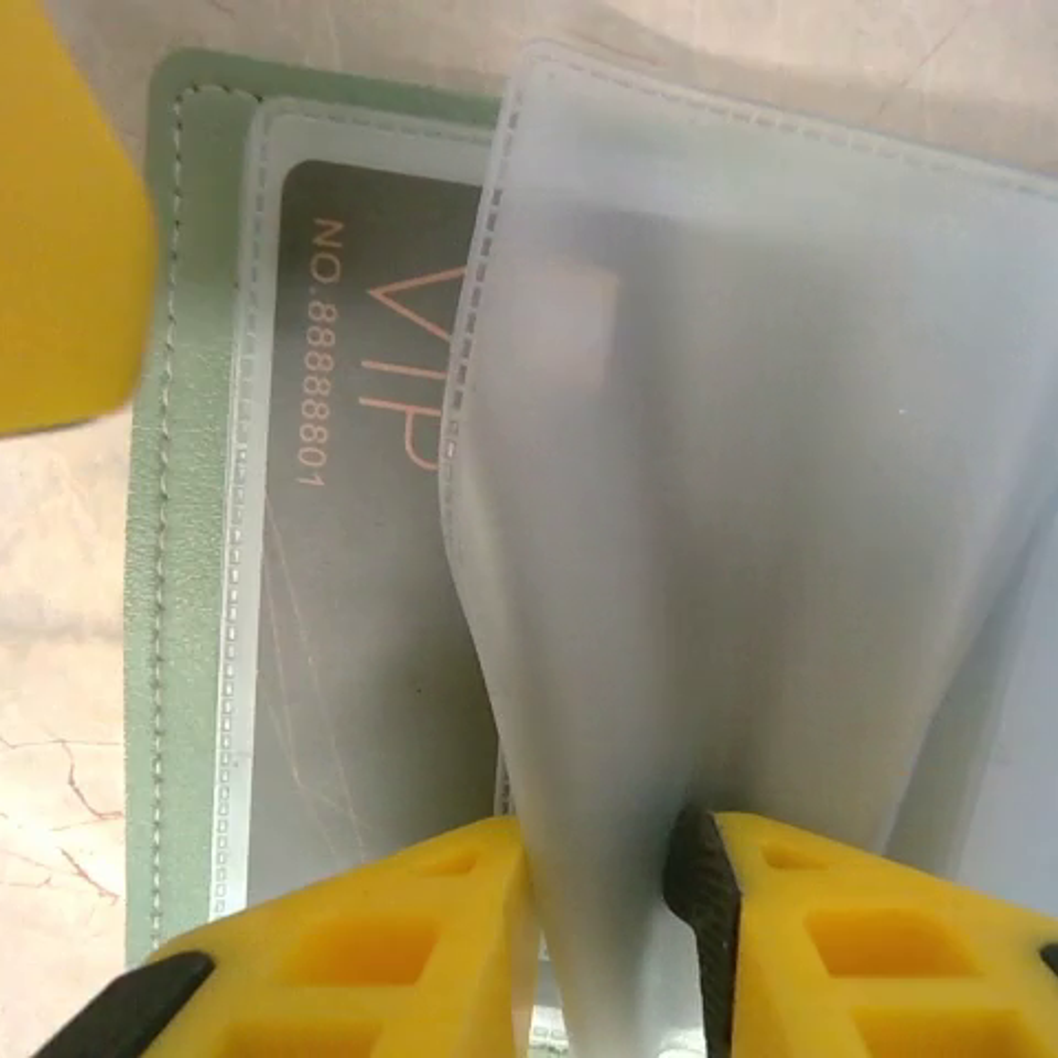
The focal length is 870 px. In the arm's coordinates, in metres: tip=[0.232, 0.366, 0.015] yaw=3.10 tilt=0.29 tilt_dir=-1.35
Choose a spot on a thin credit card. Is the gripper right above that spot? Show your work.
Thin credit card: at (375, 728)
Going straight down, the gripper lands at: (620, 858)
Offset right in the image ≈ -0.027 m
Offset up in the image ≈ 0.015 m
Image right, in the arm's axes = (cos(yaw), sin(yaw)) = (cos(3.10), sin(3.10)) = (-0.999, 0.042)
Image up, in the arm's axes = (-sin(yaw), cos(yaw)) = (-0.042, -0.999)
Move = offset right * image right + offset up * image up = -0.027 * (-0.999, 0.042) + 0.015 * (-0.042, -0.999) = (0.026, -0.016) m
Goal = tip + move = (0.232, 0.366) + (0.026, -0.016) = (0.258, 0.350) m
Distance to move = sqrt(0.026^2 + (-0.016)^2) = 0.031 m
Lined up (within 0.02 m)? 0.031 >= 0.02, so no
